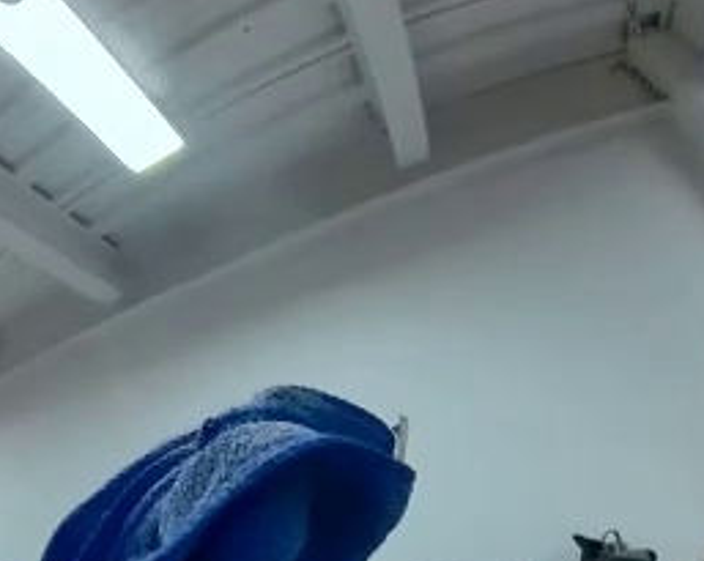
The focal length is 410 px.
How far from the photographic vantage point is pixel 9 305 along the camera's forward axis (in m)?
1.90

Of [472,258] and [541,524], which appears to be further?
[472,258]

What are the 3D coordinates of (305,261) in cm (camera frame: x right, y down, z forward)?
(-19.5, -8.5, 179.0)

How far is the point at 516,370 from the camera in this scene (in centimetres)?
139.4

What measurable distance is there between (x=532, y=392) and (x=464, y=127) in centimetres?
109.3

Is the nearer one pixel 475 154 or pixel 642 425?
pixel 642 425

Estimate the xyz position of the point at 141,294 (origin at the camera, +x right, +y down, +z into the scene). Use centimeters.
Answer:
(-100.2, 3.6, 182.9)

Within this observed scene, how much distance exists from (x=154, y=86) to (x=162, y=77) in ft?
0.14

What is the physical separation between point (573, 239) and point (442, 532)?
1148mm

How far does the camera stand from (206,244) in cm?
184.7

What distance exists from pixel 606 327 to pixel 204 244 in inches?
65.04

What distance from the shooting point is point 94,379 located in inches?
70.56

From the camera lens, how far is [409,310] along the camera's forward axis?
5.189ft

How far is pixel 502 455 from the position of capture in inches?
50.34

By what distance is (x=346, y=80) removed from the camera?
164.1 centimetres

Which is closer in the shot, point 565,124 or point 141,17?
point 141,17

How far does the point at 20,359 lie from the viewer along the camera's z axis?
1859 mm

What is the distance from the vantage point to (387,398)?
1453 millimetres

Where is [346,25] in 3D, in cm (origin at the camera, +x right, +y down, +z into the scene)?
(1.0, -90.4, 143.3)

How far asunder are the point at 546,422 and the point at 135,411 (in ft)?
5.55

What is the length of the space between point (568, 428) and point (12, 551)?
273.6cm
